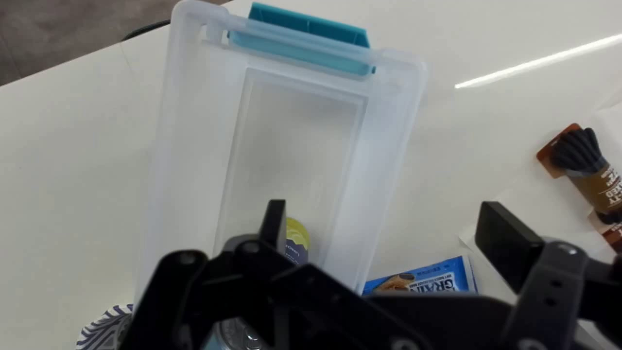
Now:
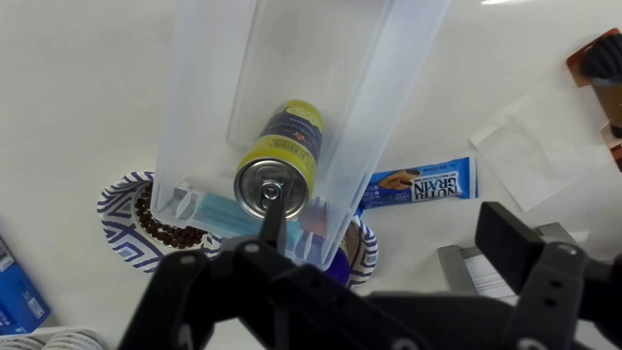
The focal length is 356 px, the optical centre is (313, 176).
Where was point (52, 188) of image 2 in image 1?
[31, 327]
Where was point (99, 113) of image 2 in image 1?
[83, 245]
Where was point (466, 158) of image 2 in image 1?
[459, 257]
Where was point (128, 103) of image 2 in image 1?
[112, 233]
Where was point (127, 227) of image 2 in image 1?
out of view
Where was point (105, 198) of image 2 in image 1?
[84, 337]
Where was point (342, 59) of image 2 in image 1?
[320, 172]
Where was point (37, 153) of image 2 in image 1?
[16, 291]
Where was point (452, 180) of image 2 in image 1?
[448, 281]
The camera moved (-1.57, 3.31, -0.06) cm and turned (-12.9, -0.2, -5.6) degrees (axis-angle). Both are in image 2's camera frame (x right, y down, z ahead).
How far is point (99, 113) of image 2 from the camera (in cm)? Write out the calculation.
In image 1: (83, 245)
Lens distortion: small
Without the rotation = (83, 245) rotated by (12.9, 0.2, 5.6) degrees = (86, 142)
Parallax in y = 142 − 113 = 29 px
Pixels from centre = 142 − 176 = -34 px
Depth = (focal length × move down − pixels from centre × move ahead) / parallax = (356 × 3.31 − (-34) × (-0.06)) / 29 = (1178.36 − 2.04) / 29 = 1176.32 / 29 = 40.6 cm
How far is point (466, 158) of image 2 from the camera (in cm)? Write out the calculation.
In image 1: (459, 257)
Lens distortion: small
Without the rotation = (459, 257) rotated by (12.9, 0.2, 5.6) degrees = (452, 189)
Parallax in y = 189 − 158 = 31 px
Pixels from centre = 189 − 176 = 13 px
Depth = (focal length × move down − pixels from centre × move ahead) / parallax = (356 × 3.31 − 13 × (-0.06)) / 31 = (1178.36 − (-0.78)) / 31 = 1179.14 / 31 = 38.0 cm
